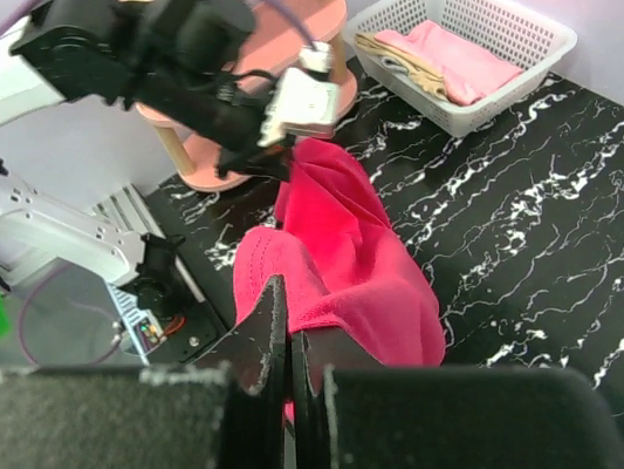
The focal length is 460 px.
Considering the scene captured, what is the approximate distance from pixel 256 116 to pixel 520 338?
1.457 ft

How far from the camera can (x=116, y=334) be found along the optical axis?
72.8cm

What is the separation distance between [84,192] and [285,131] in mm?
635

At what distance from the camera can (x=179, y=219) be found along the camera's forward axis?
2.752ft

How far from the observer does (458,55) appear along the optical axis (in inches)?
33.34

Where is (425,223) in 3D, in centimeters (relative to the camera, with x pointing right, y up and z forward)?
(17.8, 1.8, 72.8)

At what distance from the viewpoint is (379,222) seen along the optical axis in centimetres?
53.1

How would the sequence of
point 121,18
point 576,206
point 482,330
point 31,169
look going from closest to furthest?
point 121,18
point 482,330
point 576,206
point 31,169

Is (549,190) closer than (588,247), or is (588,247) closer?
(588,247)

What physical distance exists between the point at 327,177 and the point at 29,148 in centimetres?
55.0

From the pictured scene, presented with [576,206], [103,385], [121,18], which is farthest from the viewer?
[576,206]

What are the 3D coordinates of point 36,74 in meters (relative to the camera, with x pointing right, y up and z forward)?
(-0.212, 0.123, 0.340)

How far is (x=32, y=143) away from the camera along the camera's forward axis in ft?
2.448

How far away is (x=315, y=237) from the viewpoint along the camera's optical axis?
0.513 m

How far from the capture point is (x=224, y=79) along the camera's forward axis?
1.289 ft

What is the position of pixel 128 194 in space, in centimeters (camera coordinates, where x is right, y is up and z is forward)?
(-36.7, 8.1, 89.7)

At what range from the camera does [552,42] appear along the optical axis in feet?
2.583

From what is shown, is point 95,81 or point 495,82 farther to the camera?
point 495,82

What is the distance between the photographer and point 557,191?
2.337ft

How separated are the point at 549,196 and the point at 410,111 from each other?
0.960 feet

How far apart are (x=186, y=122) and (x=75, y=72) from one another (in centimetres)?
9.6

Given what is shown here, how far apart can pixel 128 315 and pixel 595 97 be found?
2.864ft

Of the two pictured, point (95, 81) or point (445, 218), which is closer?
point (95, 81)
